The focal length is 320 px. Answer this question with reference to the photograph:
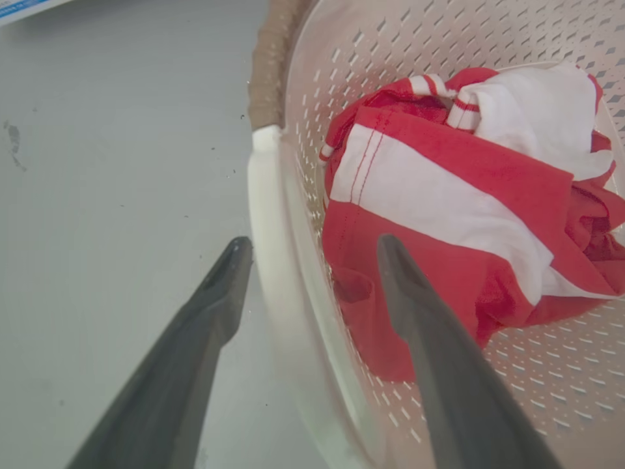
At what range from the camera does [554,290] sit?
0.208 m

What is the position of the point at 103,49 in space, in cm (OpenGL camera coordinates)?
(-18.1, 16.0, -26.9)

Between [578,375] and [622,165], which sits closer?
[578,375]

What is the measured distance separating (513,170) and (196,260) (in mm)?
242

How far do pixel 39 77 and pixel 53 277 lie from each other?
6.91 inches

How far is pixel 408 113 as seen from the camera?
0.653ft

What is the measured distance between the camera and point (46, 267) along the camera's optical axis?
0.916 feet

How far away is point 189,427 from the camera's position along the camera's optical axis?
0.066m

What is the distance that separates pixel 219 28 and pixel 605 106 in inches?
13.09

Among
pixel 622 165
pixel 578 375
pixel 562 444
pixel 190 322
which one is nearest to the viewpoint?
pixel 190 322

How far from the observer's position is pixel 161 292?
276 millimetres

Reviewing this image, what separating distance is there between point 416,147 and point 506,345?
166mm

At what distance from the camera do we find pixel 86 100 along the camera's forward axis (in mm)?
271

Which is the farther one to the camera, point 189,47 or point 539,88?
point 189,47

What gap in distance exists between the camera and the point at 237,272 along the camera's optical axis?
0.089 meters

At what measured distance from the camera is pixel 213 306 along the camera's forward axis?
0.259 ft

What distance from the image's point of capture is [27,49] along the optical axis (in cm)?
27.1

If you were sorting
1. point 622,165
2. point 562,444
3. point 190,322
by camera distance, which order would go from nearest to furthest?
1. point 190,322
2. point 562,444
3. point 622,165

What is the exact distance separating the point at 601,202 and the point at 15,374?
1.585ft

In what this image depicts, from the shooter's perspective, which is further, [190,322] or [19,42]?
[19,42]

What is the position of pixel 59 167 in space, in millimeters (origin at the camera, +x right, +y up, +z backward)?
(-220, 59, -275)

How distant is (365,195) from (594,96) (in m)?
0.212

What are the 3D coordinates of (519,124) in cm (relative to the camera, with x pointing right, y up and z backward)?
(12.4, 6.6, -18.3)
